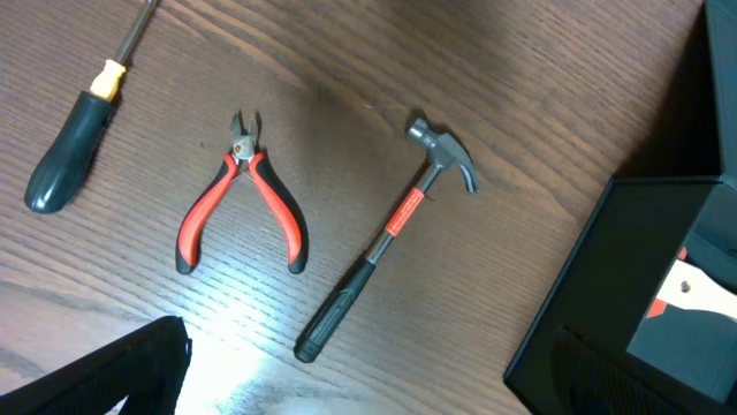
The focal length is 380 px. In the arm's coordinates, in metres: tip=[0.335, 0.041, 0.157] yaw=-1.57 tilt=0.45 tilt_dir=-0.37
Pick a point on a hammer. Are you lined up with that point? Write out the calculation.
Hammer: at (446, 151)
Spot straight below the gripper: (325, 248)
Offset right in the picture: about 0.081 m
Offset up in the picture: about 0.068 m
Picture right, in the arm's axes = (cos(yaw), sin(yaw)) = (cos(-1.57), sin(-1.57)) = (0.001, -1.000)
Picture up, in the arm's axes = (-sin(yaw), cos(yaw)) = (1.000, 0.001)
Move = offset right * picture right + offset up * picture up = 0.081 * (0.001, -1.000) + 0.068 * (1.000, 0.001) = (0.068, -0.081) m
Target = tip + move = (0.335, 0.041) + (0.068, -0.081) = (0.403, -0.040) m
Distance to move = sqrt(0.068^2 + (-0.081)^2) = 0.106 m
Lined up (within 0.02 m)? 0.106 >= 0.02, so no
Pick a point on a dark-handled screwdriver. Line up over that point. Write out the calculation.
Dark-handled screwdriver: at (60, 173)
Spot straight below the gripper: (325, 248)
Offset right in the picture: about -0.156 m
Offset up in the picture: about 0.048 m
Picture right, in the arm's axes = (cos(yaw), sin(yaw)) = (cos(-1.57), sin(-1.57)) = (0.001, -1.000)
Picture up, in the arm's axes = (-sin(yaw), cos(yaw)) = (1.000, 0.001)
Move = offset right * picture right + offset up * picture up = -0.156 * (0.001, -1.000) + 0.048 * (1.000, 0.001) = (0.048, 0.156) m
Target = tip + move = (0.335, 0.041) + (0.048, 0.156) = (0.383, 0.197) m
Distance to move = sqrt(0.048^2 + 0.156^2) = 0.163 m
Lined up already (within 0.02 m)? 0.163 >= 0.02, so no
